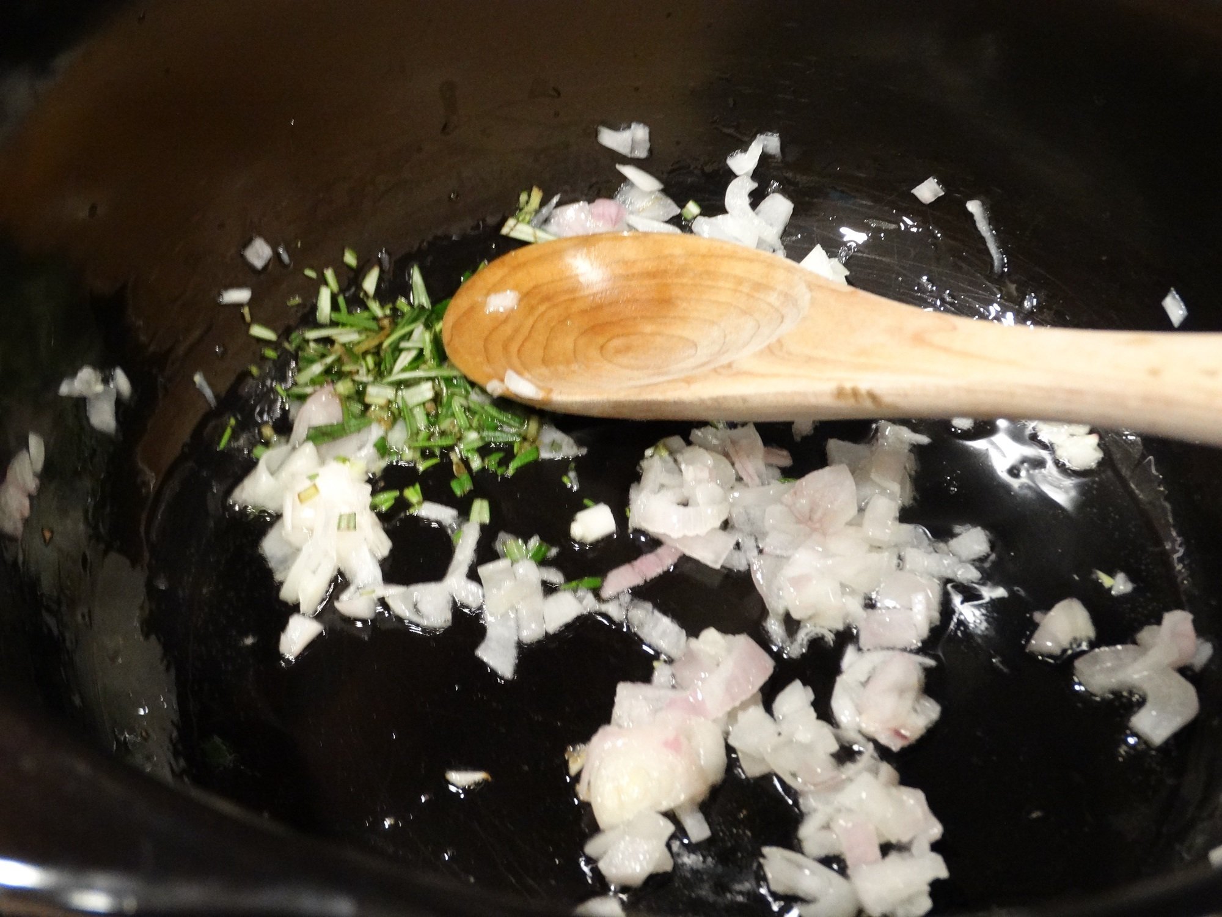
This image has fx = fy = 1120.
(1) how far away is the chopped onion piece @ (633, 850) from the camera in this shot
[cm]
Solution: Roughly 18.5cm from the viewpoint.
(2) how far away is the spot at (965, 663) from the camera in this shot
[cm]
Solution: Roughly 20.7cm from the viewpoint.
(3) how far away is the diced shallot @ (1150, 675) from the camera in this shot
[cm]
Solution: Roughly 20.2cm from the viewpoint.
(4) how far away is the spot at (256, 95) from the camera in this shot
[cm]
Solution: Roughly 21.1cm from the viewpoint.
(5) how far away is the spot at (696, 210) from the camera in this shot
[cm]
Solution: Roughly 25.7cm from the viewpoint.
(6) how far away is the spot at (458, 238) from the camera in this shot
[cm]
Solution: Roughly 25.3cm from the viewpoint.
